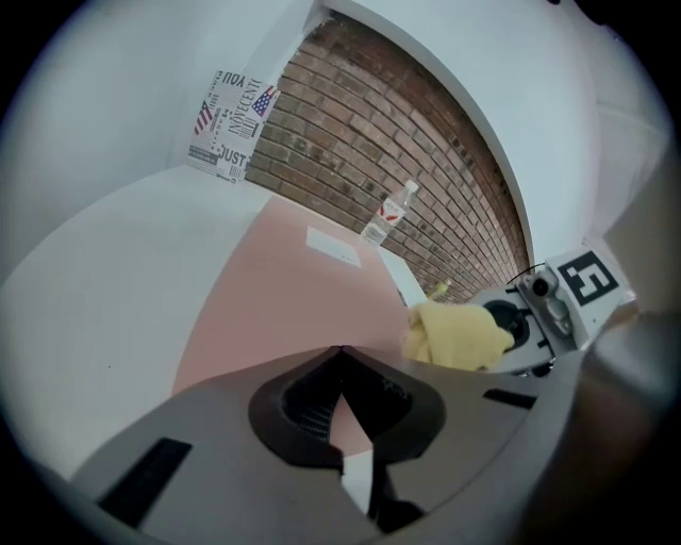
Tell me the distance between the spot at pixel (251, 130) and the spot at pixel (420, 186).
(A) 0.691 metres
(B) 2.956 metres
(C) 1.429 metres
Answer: A
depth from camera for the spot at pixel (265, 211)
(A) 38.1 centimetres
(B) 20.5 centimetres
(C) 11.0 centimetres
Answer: B
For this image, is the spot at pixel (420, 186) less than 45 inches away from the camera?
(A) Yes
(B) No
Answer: A
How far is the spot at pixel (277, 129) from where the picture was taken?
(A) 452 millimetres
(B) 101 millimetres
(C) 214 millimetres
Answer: A
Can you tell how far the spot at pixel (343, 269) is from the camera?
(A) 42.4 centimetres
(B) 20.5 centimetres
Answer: B
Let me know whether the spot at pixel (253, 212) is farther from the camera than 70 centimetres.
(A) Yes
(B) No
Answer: B
